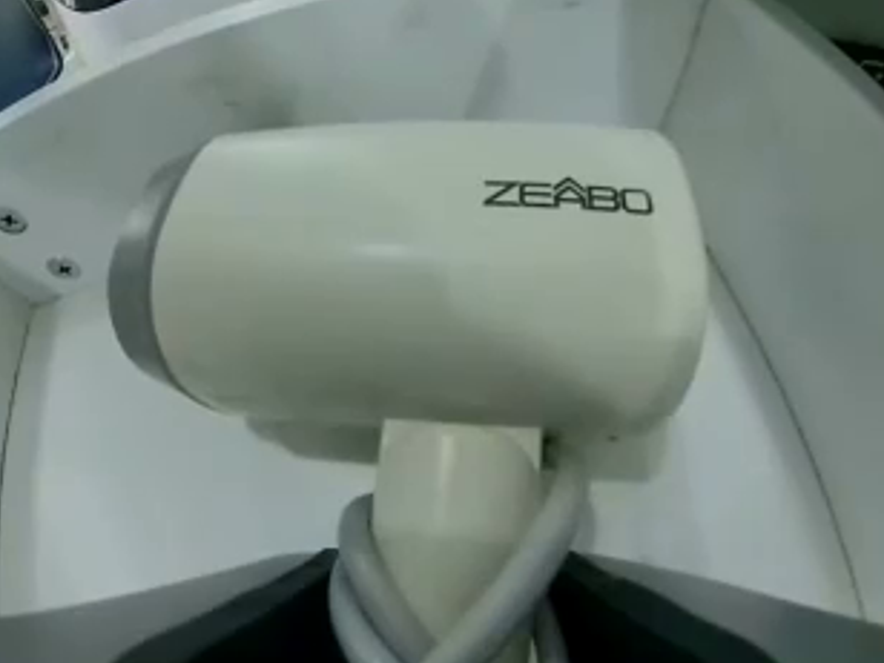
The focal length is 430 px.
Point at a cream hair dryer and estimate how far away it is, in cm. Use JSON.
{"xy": [414, 274], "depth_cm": 8.2}
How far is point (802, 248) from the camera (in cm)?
9.5
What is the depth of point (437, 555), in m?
0.087
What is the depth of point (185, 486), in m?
0.121
